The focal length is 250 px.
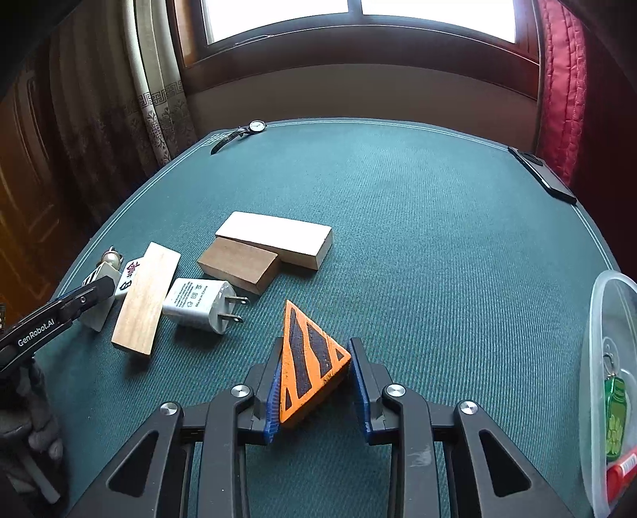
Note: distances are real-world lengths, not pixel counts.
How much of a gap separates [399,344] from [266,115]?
2.353 ft

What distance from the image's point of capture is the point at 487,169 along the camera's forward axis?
25.3 centimetres

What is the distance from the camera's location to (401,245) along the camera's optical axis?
17.5 cm

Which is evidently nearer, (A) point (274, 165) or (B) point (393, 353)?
(B) point (393, 353)

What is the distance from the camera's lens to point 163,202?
277 millimetres

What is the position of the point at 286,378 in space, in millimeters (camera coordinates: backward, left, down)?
(-92, 13, 39)

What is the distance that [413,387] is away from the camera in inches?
4.45

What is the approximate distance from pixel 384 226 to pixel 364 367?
130 millimetres

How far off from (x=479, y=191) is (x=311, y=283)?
215 millimetres

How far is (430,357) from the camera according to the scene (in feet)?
0.401

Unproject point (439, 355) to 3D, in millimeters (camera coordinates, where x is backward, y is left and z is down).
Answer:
(-122, -67, 42)

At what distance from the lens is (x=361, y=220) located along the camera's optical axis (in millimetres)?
197

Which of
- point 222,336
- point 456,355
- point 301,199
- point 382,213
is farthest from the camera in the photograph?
point 301,199

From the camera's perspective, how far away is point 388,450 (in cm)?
9.5

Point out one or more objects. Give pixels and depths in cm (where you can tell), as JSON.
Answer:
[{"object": "white USB charger", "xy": [201, 305], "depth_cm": 13.2}, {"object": "clear plastic container", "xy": [609, 382]}, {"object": "pale wooden block", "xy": [279, 237], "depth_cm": 17.1}, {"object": "brown wooden block", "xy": [239, 265], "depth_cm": 16.1}, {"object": "thin wooden slat", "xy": [145, 297], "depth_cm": 14.4}, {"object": "dark phone", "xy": [544, 173]}]

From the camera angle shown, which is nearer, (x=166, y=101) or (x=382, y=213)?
(x=382, y=213)

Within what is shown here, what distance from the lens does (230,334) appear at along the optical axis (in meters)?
0.144

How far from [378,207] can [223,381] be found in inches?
7.15
